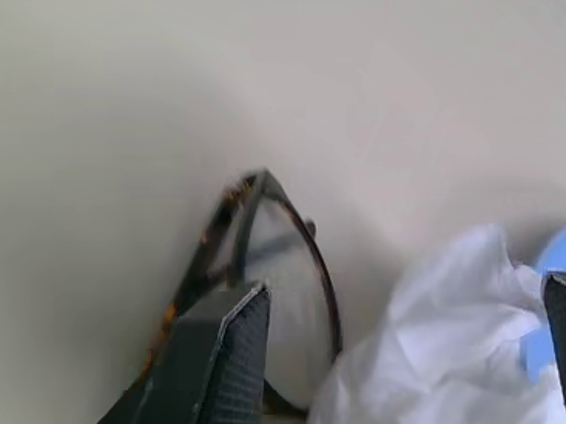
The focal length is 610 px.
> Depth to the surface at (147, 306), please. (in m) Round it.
0.15
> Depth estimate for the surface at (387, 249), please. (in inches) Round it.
8
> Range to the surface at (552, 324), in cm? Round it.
10
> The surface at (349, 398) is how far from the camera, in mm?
122
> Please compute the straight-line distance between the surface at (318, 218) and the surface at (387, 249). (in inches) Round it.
1
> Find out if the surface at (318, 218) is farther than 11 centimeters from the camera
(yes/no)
yes
